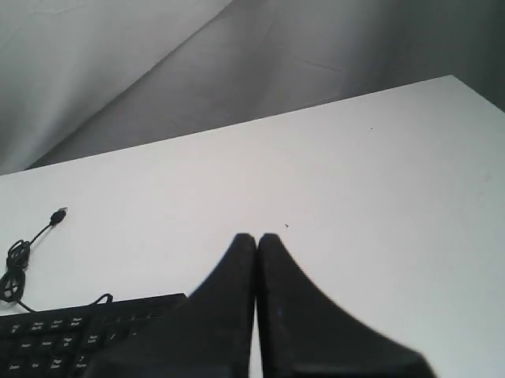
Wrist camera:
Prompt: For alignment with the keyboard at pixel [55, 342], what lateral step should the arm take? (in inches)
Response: About 6 inches left.

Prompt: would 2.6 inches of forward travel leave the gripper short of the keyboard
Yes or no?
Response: yes

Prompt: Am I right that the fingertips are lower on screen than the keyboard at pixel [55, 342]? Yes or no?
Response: No.

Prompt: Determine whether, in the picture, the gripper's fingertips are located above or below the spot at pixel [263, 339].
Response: In the picture, the gripper's fingertips are above the spot at pixel [263, 339].

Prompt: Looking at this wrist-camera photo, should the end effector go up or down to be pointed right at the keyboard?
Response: Down.

